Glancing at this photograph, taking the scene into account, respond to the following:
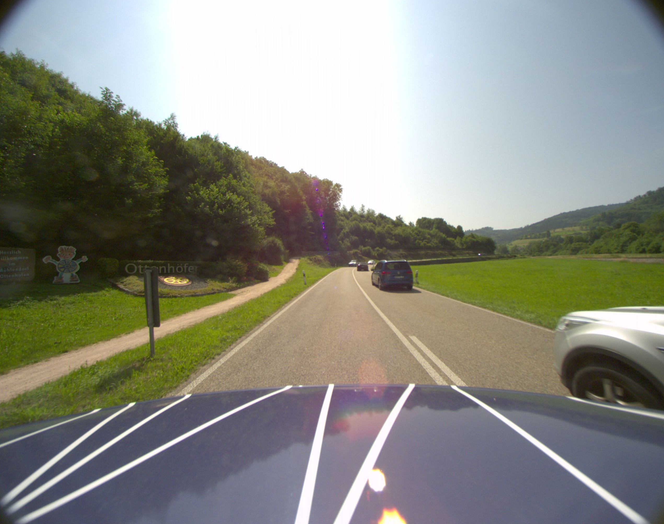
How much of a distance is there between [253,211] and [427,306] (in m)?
20.2

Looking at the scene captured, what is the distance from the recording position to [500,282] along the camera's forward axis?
20137 millimetres

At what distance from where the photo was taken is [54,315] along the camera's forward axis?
7.94m

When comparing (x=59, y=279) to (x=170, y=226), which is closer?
(x=59, y=279)

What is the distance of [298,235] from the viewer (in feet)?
210

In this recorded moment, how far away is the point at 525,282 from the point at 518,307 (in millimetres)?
13750

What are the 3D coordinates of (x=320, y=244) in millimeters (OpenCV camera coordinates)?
(-3820, -5508, 75549)

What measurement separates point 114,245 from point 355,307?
2059 centimetres

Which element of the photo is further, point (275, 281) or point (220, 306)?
point (275, 281)

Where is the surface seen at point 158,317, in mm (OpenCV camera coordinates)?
(-6275, 2011, 8576)

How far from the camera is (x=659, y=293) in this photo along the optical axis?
12.0 m

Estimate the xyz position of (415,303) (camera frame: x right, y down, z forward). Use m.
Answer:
(3.23, 1.62, 9.26)

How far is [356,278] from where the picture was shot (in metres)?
23.3

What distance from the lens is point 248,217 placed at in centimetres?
2109

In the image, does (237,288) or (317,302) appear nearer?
(317,302)

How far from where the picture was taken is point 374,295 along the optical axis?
11.7m

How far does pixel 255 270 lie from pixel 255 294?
633cm

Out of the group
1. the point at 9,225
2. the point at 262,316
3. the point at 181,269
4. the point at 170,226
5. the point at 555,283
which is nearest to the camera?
the point at 262,316

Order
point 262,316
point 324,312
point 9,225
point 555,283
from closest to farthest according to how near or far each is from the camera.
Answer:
1. point 262,316
2. point 324,312
3. point 9,225
4. point 555,283

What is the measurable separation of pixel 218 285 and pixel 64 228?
28.2 feet

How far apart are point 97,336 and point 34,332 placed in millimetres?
1878

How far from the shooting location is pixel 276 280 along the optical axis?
21.5m

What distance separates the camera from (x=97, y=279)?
1387 centimetres
